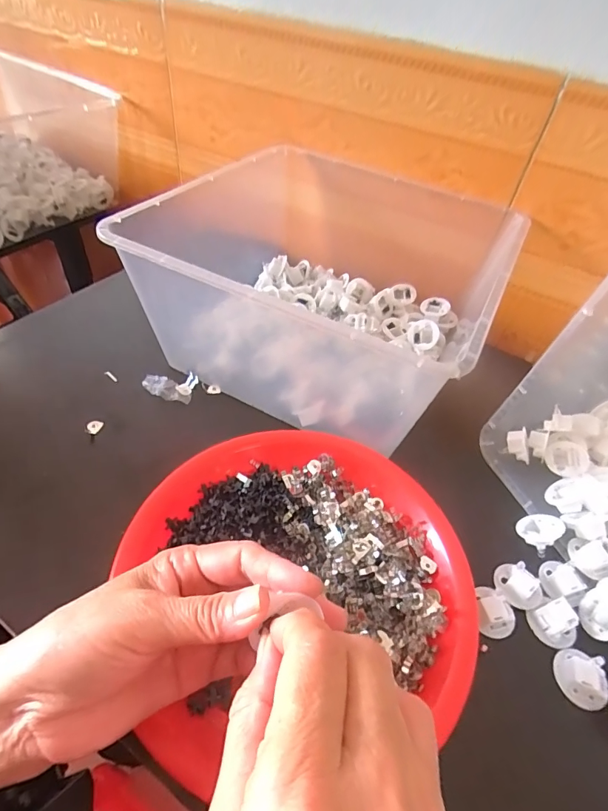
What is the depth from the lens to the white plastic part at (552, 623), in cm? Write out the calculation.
Edge pixels: (548, 601), (569, 647)
Actual size across the view: about 3.4 cm
Size in the image = sqrt((569 - 548)^2 + (647 - 601)^2) = 51 px
Focal length: about 420 px
Distance = focal length * actual size / size in the image = 420 * 3.4 / 51 = 28.0 cm
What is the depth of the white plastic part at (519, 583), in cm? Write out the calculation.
Edge pixels: (500, 565), (538, 607)
Actual size across the view: about 4.0 cm
Size in the image = sqrt((538 - 500)^2 + (607 - 565)^2) = 57 px
Distance = focal length * actual size / size in the image = 420 * 4.0 / 57 = 29.5 cm
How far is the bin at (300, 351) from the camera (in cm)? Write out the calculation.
Edge pixels: (97, 226), (483, 346)
Actual size across the view: about 40.7 cm
Size in the image = sqrt((483 - 97)^2 + (346 - 226)^2) = 404 px
Distance = focal length * actual size / size in the image = 420 * 40.7 / 404 = 42.3 cm
